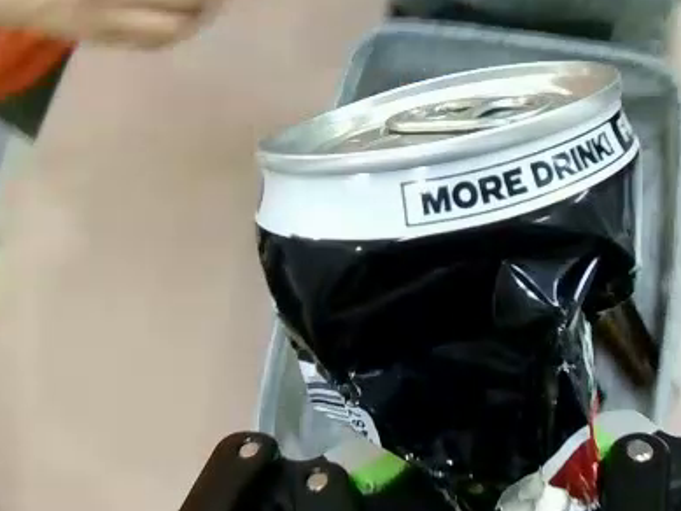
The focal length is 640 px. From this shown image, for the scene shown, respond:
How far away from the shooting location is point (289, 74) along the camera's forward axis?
0.50m

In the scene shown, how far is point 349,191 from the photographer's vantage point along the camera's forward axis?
0.09 m

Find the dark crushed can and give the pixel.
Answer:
(450, 296)

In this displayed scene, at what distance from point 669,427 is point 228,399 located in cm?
30.1

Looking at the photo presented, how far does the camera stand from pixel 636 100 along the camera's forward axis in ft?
1.23

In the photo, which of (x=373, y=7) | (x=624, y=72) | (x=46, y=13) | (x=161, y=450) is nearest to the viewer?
(x=46, y=13)

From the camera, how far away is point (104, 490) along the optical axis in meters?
0.45

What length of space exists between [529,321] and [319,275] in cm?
3.3

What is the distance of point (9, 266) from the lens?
522 millimetres

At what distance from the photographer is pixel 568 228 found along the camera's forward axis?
0.291ft

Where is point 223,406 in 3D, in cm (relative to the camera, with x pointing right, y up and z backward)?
(-8.5, -10.8, -44.1)

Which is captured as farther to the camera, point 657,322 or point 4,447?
point 4,447

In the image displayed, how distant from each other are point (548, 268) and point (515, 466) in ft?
0.12

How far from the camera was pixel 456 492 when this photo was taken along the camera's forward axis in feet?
0.35

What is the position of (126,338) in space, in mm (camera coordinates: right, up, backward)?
(-167, -65, -474)

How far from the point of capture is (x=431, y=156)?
3.45 inches

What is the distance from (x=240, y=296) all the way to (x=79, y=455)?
0.19 meters

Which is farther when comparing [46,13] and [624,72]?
[624,72]
